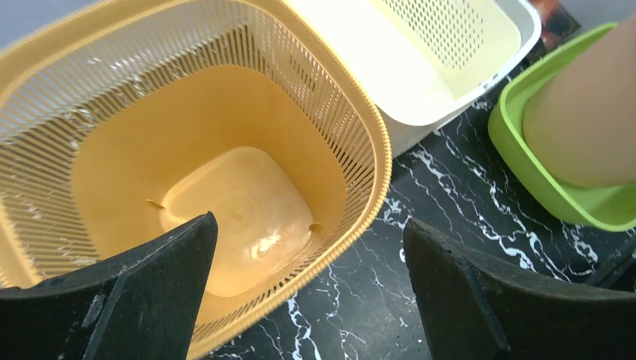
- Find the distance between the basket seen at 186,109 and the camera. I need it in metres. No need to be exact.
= 0.38
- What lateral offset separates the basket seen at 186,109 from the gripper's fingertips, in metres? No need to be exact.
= 0.15 to the left
